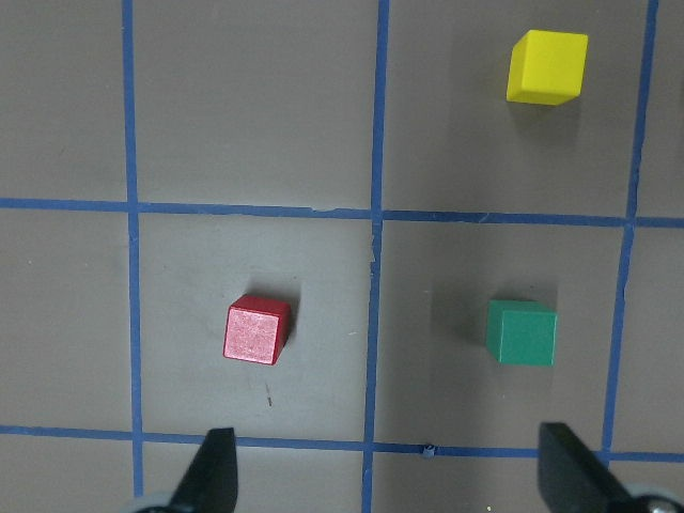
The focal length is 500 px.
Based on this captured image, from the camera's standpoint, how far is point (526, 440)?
1.650ft

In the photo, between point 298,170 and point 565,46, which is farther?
point 298,170

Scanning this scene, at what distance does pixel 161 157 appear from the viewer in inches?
18.86

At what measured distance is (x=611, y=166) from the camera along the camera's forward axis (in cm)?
46.7

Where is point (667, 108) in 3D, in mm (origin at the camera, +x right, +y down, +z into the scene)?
(299, -139, 458)

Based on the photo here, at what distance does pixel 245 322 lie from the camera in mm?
444

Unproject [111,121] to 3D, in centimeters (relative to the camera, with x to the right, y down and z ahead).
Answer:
(-22.4, -13.2, 47.6)

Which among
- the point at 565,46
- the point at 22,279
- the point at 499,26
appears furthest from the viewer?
the point at 22,279

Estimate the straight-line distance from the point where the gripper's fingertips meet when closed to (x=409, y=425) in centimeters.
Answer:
36.7

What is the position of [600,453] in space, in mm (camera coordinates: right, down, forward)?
(259, 198, 502)

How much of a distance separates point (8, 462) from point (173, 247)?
0.30 m

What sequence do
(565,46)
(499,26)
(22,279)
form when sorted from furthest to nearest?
(22,279), (499,26), (565,46)

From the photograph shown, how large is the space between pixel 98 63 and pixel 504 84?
1.256 feet

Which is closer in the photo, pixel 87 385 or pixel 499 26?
pixel 499 26

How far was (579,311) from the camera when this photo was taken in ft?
1.59

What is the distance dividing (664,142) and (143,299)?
524 mm

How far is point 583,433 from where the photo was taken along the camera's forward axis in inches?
19.69

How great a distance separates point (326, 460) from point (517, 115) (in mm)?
390

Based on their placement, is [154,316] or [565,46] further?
[154,316]

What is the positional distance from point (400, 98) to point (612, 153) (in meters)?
0.21

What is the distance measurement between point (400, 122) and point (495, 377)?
26.8 cm

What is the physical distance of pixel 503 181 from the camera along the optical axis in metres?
0.47

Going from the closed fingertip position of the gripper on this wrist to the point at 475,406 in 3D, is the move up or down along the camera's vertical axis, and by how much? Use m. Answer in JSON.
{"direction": "down", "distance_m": 0.092}

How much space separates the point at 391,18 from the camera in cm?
45.6

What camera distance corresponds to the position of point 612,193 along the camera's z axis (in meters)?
0.47

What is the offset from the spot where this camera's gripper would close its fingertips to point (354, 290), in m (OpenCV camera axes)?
(-0.003, -0.026, 0.330)

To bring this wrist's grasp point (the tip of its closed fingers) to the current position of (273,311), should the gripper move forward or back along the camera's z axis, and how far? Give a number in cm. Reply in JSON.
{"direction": "forward", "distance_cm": 29.5}
